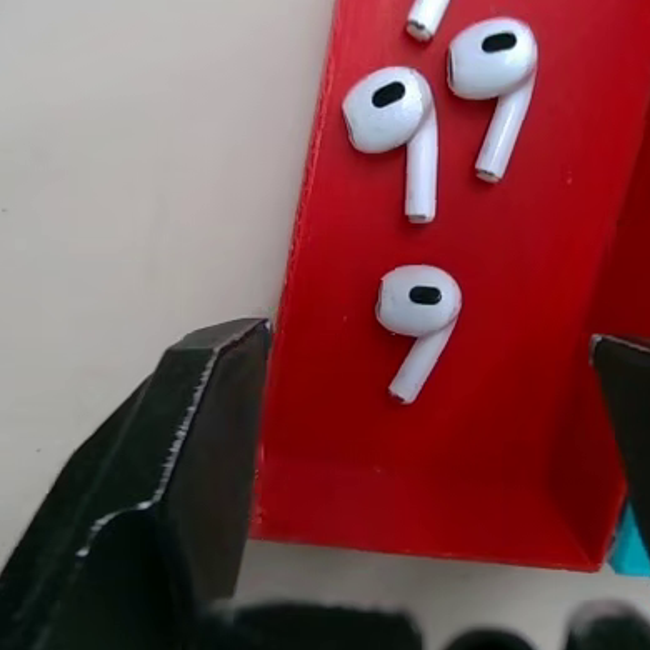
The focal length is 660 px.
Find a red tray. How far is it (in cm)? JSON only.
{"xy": [649, 2], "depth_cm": 13.5}
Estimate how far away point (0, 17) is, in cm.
12.1
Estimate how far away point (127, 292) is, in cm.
13.5
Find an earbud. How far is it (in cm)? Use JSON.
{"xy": [492, 57], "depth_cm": 12.2}
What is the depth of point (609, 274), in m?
0.144
